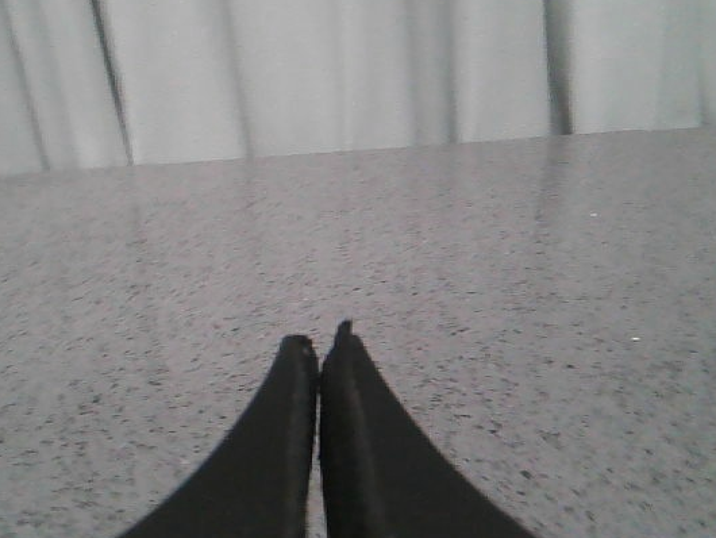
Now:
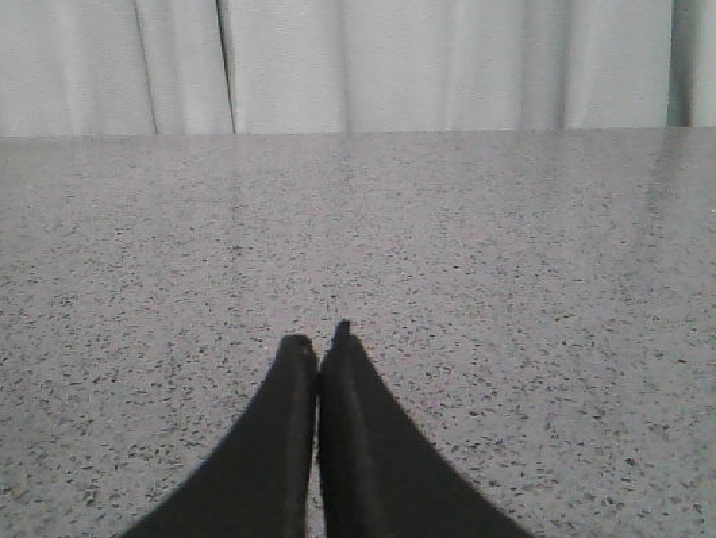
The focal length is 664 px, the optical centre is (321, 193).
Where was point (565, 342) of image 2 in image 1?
[461, 356]
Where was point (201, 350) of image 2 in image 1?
[96, 400]
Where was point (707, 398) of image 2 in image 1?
[594, 401]
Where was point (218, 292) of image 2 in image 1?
[113, 335]
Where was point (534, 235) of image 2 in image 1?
[431, 251]
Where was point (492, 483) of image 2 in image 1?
hidden
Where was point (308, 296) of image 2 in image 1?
[209, 332]
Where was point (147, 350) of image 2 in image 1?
[37, 405]
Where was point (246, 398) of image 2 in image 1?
[144, 448]
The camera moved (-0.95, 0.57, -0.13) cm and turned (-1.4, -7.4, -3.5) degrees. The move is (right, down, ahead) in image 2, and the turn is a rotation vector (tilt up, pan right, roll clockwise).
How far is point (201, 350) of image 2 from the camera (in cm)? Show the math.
Match in image 1: (96, 400)
Lens distortion: small
With the camera's turn undone = (96, 400) rotated by (1.4, 7.4, 3.5) degrees = (178, 364)
Disparity in x = 178 - 201 = -23 px
Pixels from centre = 178 - 321 = -143 px
Depth = (focal length * move right - pixels from centre * move ahead) / disparity = (664 * (-0.95) - (-143) * (-0.13)) / (-23) = (-630.8 - 18.59) / (-23) = -649.39 / (-23) = 28.2 cm
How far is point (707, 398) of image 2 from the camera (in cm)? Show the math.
Match in image 1: (594, 401)
Lens distortion: small
With the camera's turn undone = (594, 401) rotated by (1.4, 7.4, 3.5) degrees = (684, 416)
Disparity in x = 684 - 707 = -23 px
Pixels from centre = 684 - 321 = 363 px
Depth = (focal length * move right - pixels from centre * move ahead) / disparity = (664 * (-0.95) - 363 * (-0.13)) / (-23) = (-630.8 - (-47.19)) / (-23) = -583.61 / (-23) = 25.4 cm
